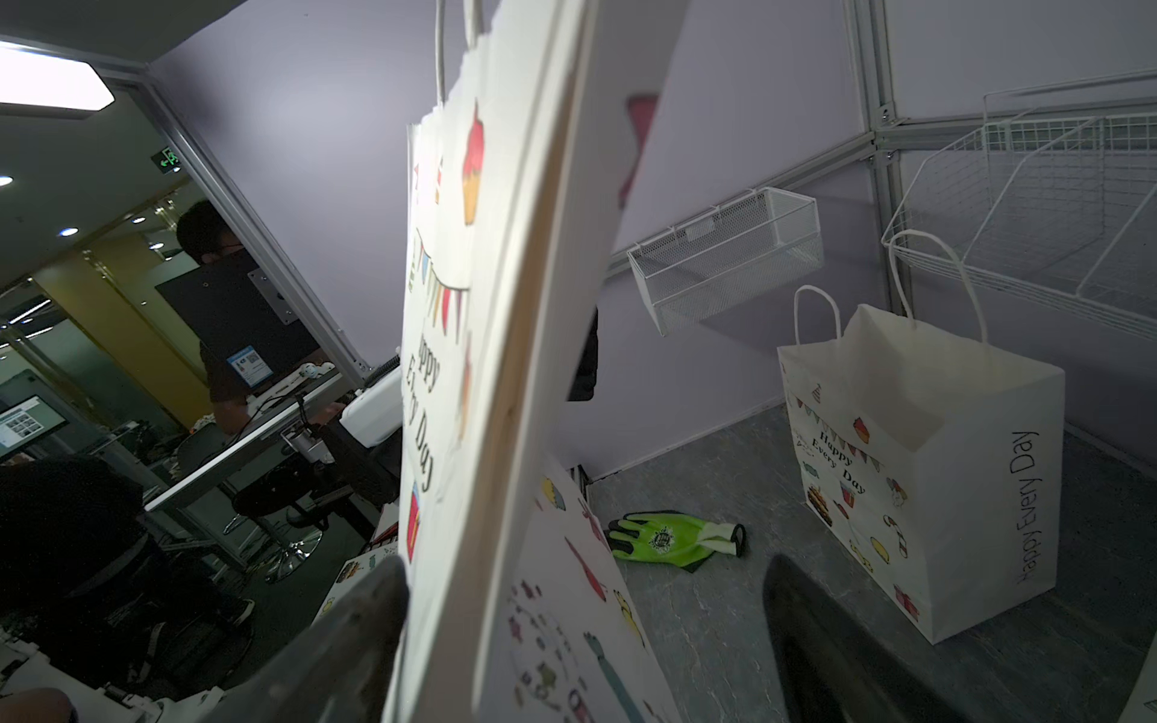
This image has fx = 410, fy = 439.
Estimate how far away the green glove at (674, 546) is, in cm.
62.7
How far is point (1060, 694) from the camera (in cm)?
37.6
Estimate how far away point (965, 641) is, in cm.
43.0
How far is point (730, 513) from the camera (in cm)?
67.0
